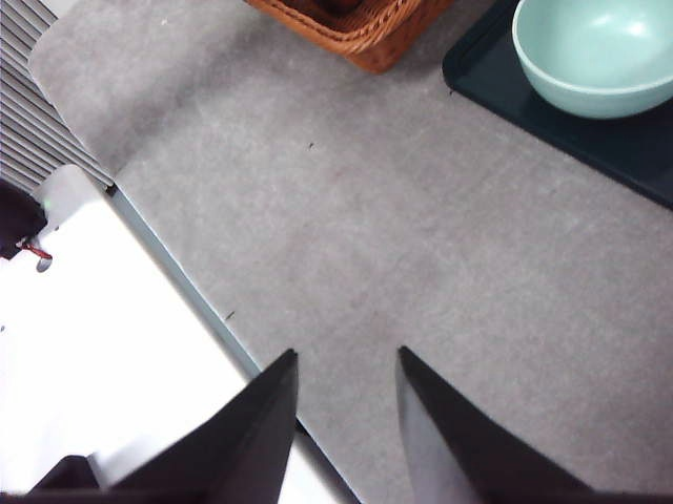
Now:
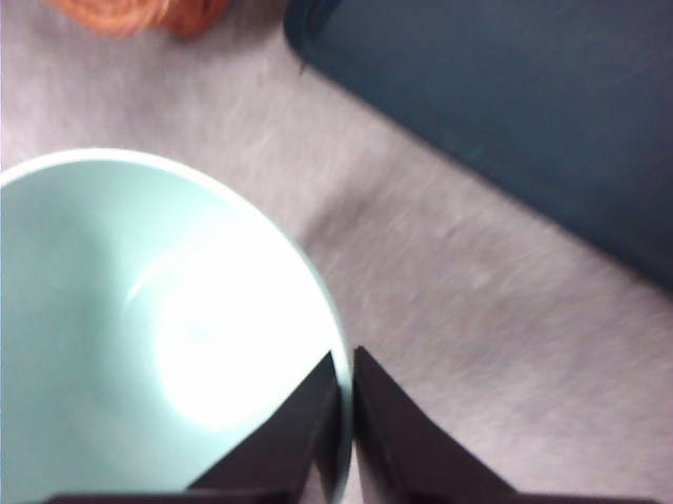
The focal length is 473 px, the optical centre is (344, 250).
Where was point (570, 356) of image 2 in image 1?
[641, 273]
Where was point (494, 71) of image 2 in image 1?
hidden
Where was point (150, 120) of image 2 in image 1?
[343, 121]
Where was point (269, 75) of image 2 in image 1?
[428, 95]
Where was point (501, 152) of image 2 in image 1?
[593, 140]
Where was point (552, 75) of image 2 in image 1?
hidden
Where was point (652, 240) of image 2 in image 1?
out of view
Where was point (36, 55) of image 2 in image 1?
[270, 83]
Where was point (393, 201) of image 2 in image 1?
[511, 170]
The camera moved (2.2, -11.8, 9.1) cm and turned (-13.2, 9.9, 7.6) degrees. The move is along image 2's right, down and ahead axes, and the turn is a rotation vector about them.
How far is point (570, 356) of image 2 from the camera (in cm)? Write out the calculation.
Same point in image 1: (641, 273)
Lens distortion: small
Without the rotation = (641, 273) rotated by (13.2, -9.9, -7.6) degrees = (536, 134)
Disparity in y = 134 - 356 = -222 px
Pixels from centre = 134 - 250 = -116 px
Depth = (focal length · move down - pixels from centre · move ahead) / disparity = (473 · (-11.8) - (-116) · 9.1) / (-222) = (-5581.4 - (-1055.6)) / (-222) = -4525.8 / (-222) = 20.4 cm
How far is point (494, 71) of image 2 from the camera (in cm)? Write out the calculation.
Same point in image 1: hidden, so can't triangulate
Depth by eye ≈ 22.8 cm
